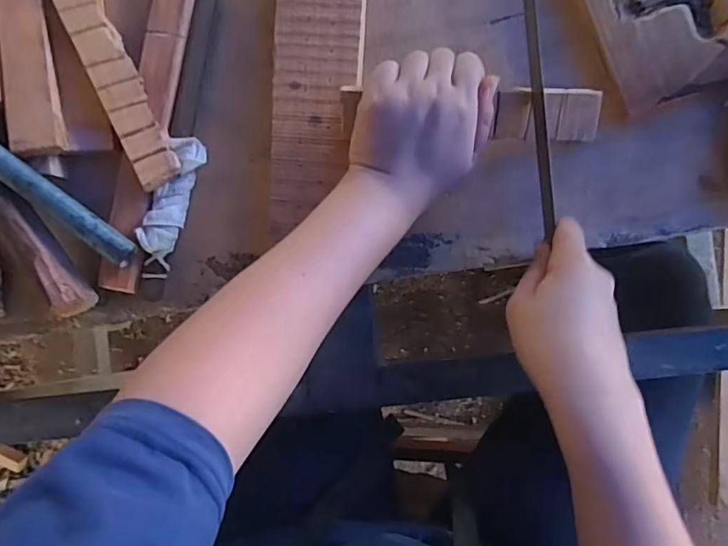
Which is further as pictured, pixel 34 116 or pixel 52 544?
pixel 34 116

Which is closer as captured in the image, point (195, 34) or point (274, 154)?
point (274, 154)

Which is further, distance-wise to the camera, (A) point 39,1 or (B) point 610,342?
(A) point 39,1

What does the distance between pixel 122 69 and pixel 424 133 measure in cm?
24.6

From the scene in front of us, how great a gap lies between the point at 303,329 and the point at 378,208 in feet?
0.317

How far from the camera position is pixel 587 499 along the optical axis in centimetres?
30.4

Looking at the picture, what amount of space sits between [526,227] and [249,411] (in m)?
0.241

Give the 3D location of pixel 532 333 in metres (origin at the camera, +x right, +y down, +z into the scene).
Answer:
(0.107, 0.039, 0.333)

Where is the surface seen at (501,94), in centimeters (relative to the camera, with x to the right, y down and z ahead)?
(10.1, -12.7, 39.3)

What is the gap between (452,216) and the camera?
0.424m

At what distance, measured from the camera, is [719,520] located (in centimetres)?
99.3

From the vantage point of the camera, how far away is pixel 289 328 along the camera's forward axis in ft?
1.055

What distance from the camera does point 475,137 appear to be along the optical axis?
1.239ft

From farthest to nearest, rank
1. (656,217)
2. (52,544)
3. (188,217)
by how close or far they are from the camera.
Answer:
(188,217) → (656,217) → (52,544)

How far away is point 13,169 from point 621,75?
0.449 meters

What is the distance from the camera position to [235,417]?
299mm

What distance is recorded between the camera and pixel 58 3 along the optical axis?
0.444 m

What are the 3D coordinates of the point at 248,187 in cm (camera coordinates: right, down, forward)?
(-9.0, -6.7, 44.6)

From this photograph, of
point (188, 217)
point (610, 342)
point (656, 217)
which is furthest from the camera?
point (188, 217)

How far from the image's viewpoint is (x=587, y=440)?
0.299 m

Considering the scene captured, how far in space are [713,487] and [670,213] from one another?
0.834 m

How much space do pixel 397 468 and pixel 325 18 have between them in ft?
1.457

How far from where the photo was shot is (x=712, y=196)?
15.68 inches
